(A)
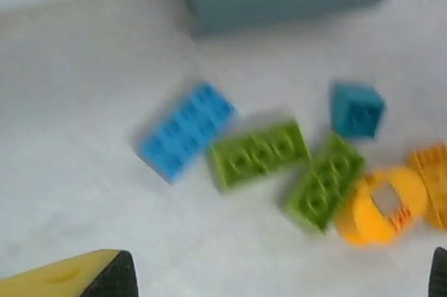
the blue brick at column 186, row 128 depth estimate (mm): 327
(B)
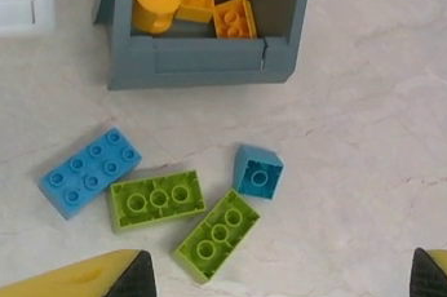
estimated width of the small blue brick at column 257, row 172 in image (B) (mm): 38
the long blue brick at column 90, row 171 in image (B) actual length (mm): 65
